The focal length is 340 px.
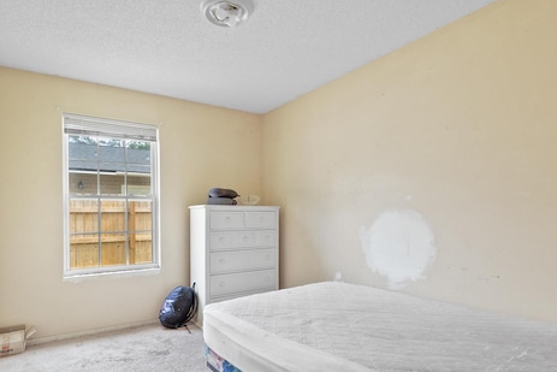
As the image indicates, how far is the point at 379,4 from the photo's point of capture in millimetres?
2240

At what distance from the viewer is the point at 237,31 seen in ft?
8.08

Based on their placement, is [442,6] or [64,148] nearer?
[442,6]

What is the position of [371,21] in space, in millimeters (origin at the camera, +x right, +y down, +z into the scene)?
(613, -1110, 2428)

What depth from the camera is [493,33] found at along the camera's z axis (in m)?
2.30

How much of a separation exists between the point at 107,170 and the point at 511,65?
344 cm

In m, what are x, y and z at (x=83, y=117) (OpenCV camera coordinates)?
(-1.91, -0.67, 3.19)

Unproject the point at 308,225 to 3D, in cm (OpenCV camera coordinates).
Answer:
(30, 43, 360)

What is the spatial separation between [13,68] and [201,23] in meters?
1.88

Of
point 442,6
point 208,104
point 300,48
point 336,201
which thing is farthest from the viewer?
point 208,104

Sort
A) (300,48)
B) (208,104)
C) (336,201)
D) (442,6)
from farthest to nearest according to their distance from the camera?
(208,104) → (336,201) → (300,48) → (442,6)

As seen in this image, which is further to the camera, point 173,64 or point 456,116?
point 173,64

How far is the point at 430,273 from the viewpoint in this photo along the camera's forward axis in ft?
8.25

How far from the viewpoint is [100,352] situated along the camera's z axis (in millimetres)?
2653

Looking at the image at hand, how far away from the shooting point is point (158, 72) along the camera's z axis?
9.99 ft

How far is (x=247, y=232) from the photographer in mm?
3572

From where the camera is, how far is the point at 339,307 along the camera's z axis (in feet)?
7.30

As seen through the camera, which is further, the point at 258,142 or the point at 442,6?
the point at 258,142

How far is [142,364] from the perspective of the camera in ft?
8.09

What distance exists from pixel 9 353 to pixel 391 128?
11.9 feet

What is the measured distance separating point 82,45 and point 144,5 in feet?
2.57

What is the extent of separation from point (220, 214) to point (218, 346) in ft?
5.06

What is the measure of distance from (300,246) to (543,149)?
2.22 m
